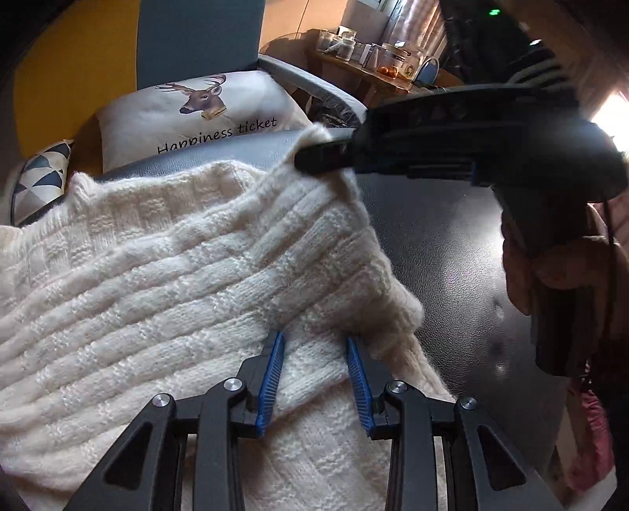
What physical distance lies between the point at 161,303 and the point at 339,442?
4.44 inches

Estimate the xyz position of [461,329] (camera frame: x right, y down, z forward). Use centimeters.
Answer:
(11.9, 4.4, 16.7)

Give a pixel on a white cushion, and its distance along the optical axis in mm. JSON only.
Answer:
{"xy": [197, 114], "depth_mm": 374}

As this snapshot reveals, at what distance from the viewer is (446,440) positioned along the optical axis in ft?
0.208

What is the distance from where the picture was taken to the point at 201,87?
0.375m

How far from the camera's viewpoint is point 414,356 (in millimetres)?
131

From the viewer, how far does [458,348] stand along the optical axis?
15.6 cm

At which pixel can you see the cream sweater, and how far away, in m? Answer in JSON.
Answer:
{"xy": [177, 275], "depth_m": 0.116}

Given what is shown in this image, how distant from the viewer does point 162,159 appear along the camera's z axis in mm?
175

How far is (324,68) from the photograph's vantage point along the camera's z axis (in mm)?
849

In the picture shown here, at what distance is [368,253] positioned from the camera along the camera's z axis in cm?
11.9

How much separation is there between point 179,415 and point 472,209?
0.390 metres

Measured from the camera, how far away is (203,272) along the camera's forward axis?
12.2cm

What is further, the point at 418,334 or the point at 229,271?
the point at 418,334

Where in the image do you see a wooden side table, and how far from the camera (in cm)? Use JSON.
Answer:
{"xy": [353, 74], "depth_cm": 68.5}

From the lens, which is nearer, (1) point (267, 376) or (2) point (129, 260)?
(1) point (267, 376)

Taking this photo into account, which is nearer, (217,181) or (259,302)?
(259,302)

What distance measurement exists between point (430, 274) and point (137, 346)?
212 millimetres

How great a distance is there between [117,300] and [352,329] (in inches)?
5.02

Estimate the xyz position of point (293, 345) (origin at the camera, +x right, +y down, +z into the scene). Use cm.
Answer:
(-1.0, 3.5, 11.7)
